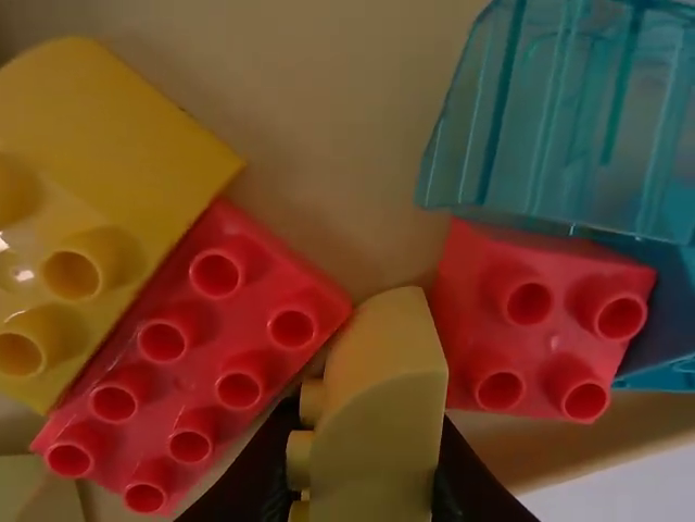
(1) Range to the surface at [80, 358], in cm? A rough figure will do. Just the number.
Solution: 7
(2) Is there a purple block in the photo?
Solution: No, there is no purple block in view.
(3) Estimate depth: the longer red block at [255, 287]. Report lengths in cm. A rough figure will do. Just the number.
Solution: 8
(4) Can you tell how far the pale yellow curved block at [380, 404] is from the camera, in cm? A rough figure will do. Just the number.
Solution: 6
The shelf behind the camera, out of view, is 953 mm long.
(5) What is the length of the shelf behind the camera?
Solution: 953 mm
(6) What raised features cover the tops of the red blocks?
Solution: Round, hollow studs
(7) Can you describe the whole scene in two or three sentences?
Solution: Several toy building blocks in yellow, red and blue lie on a beige surface, seen close up from above. A pale yellow block with a curved side sits at the bottom centre between dark gripper fingers. A see-through teal piece is at the upper right.
